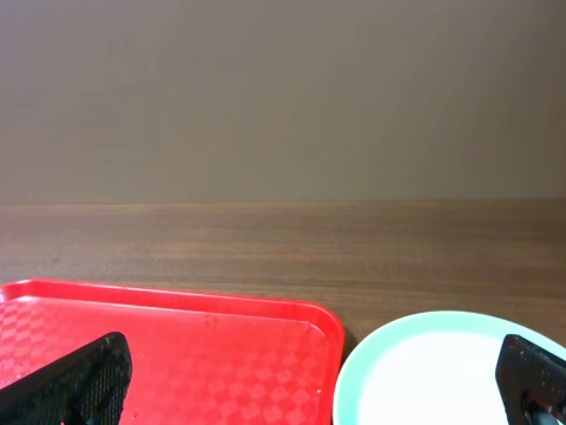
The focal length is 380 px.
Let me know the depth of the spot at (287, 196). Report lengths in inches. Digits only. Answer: 25.4
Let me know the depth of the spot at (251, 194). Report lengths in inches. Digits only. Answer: 25.8
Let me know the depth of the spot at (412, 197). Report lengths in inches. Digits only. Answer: 23.9
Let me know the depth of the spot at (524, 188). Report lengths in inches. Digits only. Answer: 22.4
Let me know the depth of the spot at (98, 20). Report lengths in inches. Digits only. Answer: 22.4
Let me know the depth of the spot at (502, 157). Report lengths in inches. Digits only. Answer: 21.8
